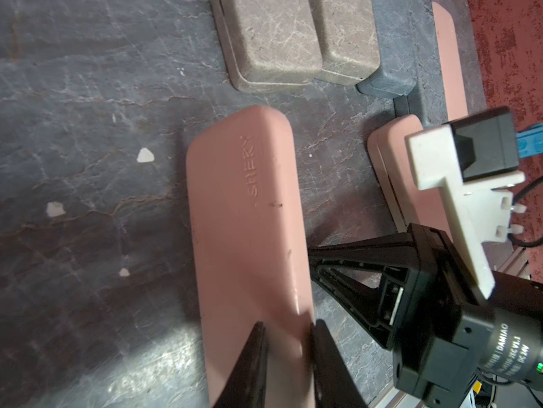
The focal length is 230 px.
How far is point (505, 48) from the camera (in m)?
0.469
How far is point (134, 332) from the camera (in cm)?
12.7
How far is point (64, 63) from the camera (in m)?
0.121
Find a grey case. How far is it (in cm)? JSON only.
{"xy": [266, 30], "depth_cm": 15.0}
